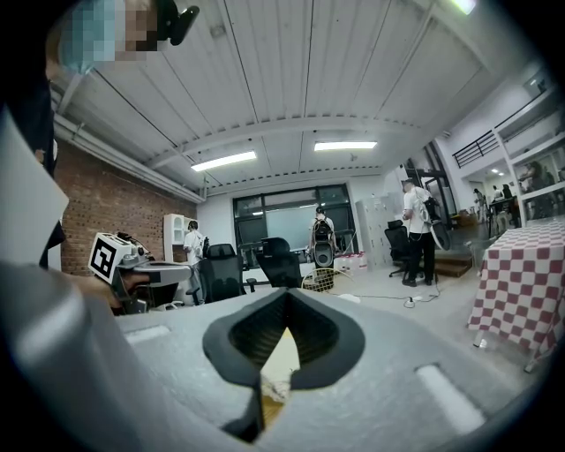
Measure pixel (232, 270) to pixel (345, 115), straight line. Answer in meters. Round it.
About 2.93 meters.
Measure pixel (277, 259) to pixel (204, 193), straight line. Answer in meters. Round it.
About 3.59 meters.
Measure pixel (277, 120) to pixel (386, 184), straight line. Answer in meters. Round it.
About 3.90 meters.
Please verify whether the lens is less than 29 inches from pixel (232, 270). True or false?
False.
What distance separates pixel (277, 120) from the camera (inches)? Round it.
72 inches, roughly.
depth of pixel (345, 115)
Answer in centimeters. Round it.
I'd say 178 centimeters.
